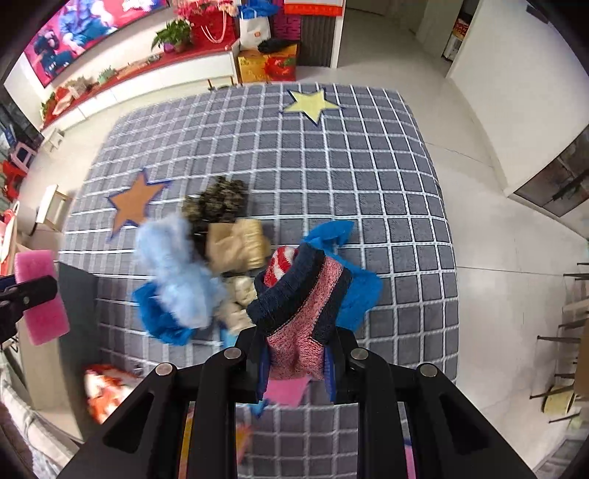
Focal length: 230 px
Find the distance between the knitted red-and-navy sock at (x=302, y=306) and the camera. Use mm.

94 mm

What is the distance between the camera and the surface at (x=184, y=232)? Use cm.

23.0 cm

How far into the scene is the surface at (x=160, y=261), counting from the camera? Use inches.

8.4 in

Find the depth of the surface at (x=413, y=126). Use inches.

14.5 in

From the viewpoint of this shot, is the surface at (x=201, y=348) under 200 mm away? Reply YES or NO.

NO

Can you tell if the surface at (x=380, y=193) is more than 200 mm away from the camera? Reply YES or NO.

YES

